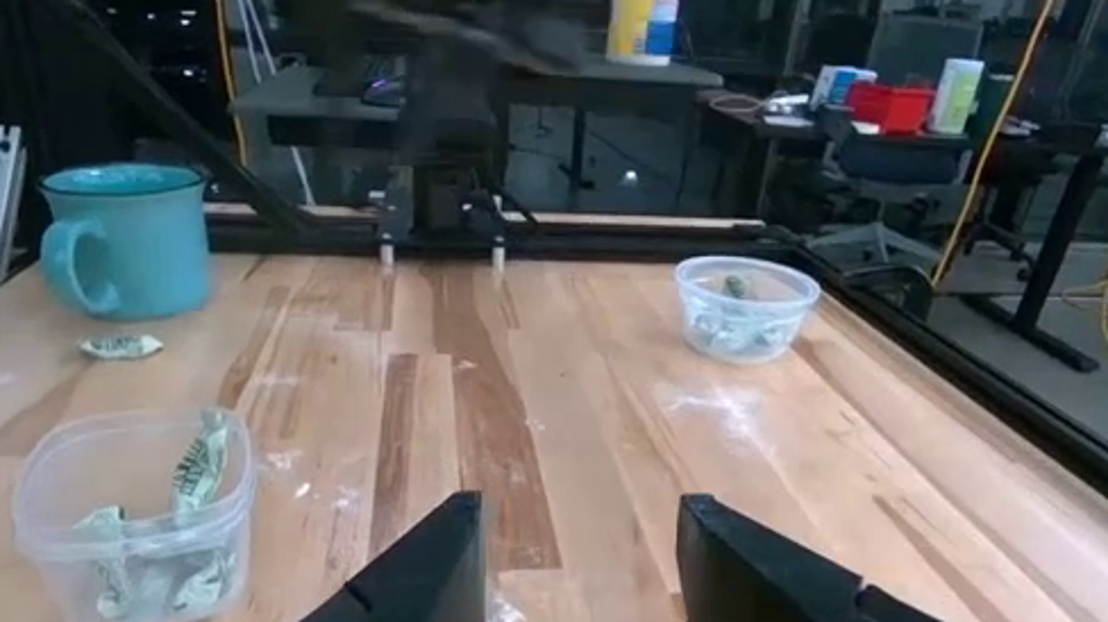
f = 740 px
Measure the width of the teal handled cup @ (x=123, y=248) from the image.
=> 11 centimetres.
